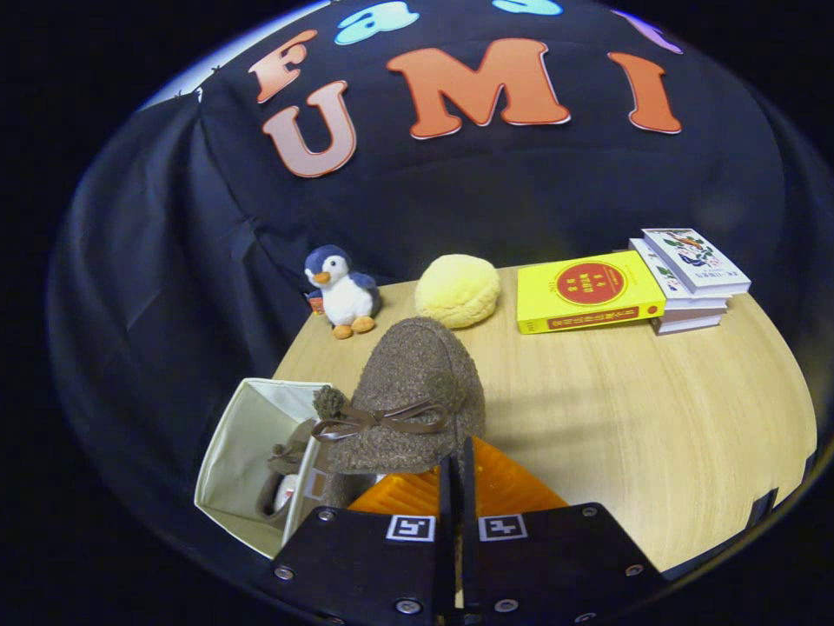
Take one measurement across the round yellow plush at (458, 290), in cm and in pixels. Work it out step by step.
Actual size ≈ 15.5 cm
Endpoints: (421, 275), (497, 306)
Size in the image = √((497 − 421)² + (306 − 275)²) = 82 px
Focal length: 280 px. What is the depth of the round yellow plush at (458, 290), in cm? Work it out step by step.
Distance = focal length × actual size / size in the image = 280 × 15.5 / 82 = 52.9 cm
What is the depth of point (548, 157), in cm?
51.2
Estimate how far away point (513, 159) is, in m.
0.534
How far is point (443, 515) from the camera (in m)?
0.073
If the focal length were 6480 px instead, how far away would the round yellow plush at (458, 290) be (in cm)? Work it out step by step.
Distance = focal length × actual size / size in the image = 6480 × 15.5 / 82 = 1224.9 cm
